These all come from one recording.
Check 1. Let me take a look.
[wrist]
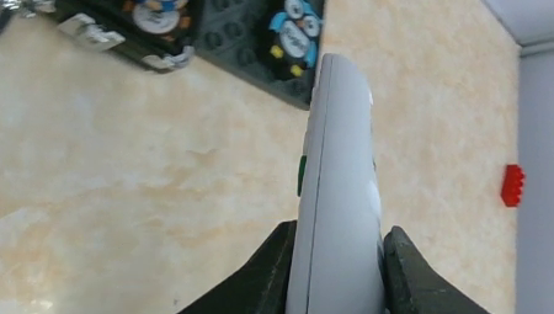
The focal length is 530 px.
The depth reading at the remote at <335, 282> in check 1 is 9.9 cm.
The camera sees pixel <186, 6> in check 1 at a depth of 36.6 cm.
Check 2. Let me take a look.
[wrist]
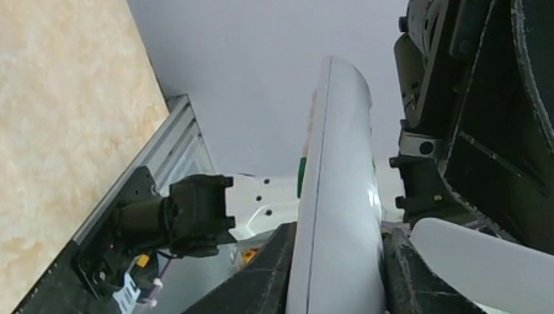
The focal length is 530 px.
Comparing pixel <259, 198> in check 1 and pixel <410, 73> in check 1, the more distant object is pixel <410, 73> in check 1.
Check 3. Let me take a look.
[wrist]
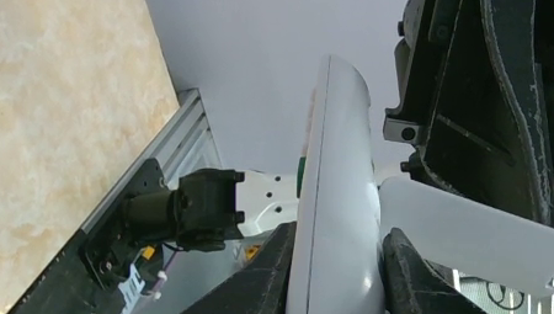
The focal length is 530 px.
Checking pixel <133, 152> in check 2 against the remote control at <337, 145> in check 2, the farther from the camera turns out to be pixel <133, 152> in check 2.
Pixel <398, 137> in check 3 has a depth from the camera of 22.9 cm.
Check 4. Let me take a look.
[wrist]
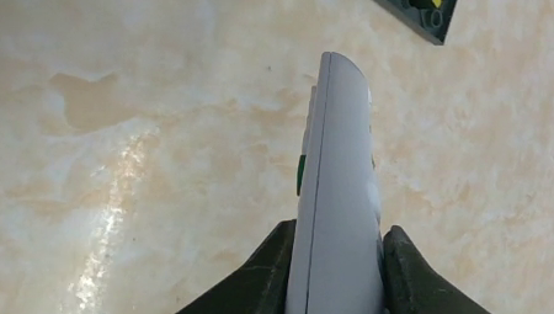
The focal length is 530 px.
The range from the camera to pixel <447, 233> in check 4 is 48.3 cm.
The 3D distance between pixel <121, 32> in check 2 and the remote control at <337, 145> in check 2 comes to 66.7 cm.
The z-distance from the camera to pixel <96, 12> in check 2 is 69.5 cm.
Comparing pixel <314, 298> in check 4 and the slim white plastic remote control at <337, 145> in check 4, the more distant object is the slim white plastic remote control at <337, 145> in check 4.
